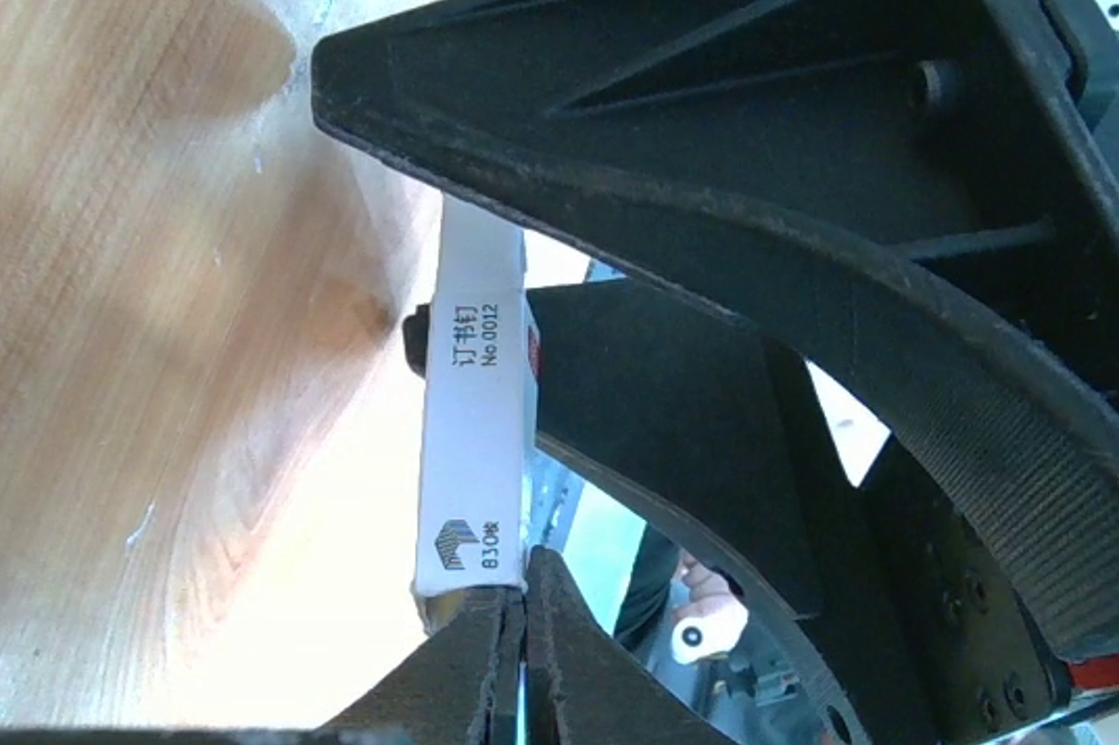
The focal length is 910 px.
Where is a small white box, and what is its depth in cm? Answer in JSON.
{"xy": [481, 374], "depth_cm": 14.0}
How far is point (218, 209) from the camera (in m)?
0.120
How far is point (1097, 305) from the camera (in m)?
0.083
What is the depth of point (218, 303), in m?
0.126
